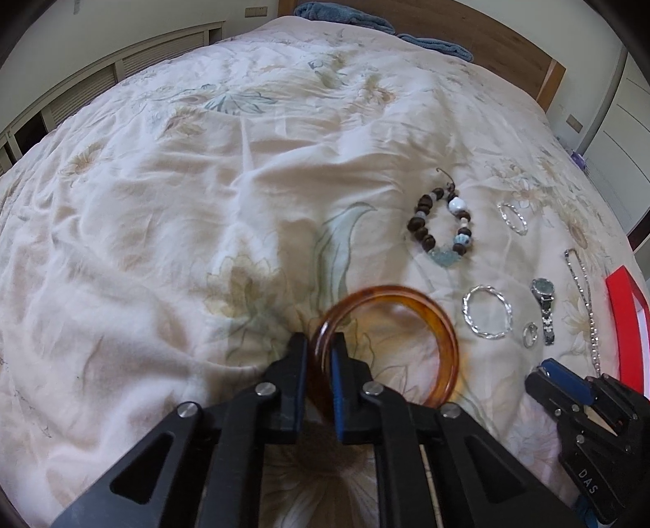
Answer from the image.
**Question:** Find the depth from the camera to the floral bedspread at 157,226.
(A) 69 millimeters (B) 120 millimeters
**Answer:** B

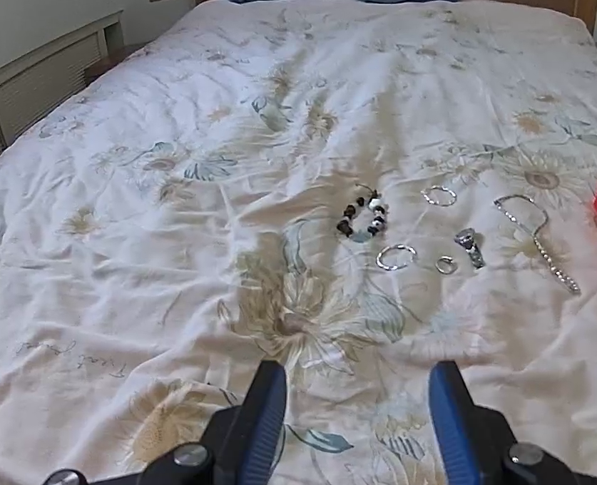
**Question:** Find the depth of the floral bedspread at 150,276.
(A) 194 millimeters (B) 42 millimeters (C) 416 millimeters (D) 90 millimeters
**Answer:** C

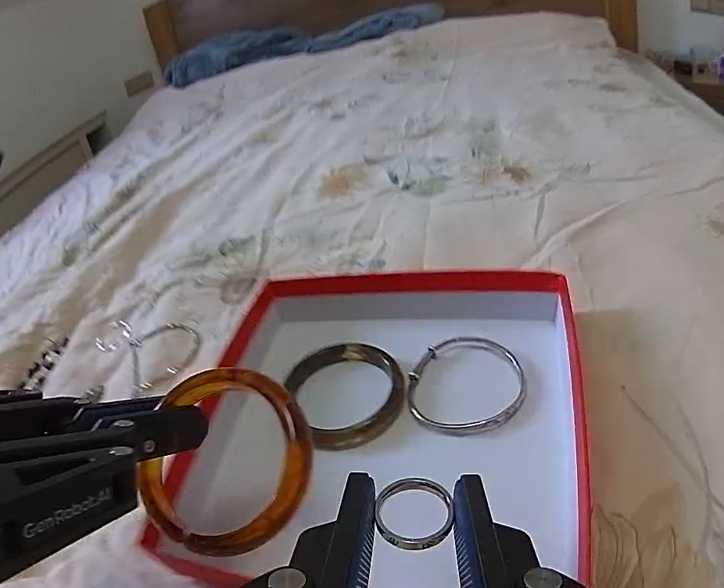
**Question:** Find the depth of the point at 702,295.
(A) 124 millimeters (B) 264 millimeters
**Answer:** B

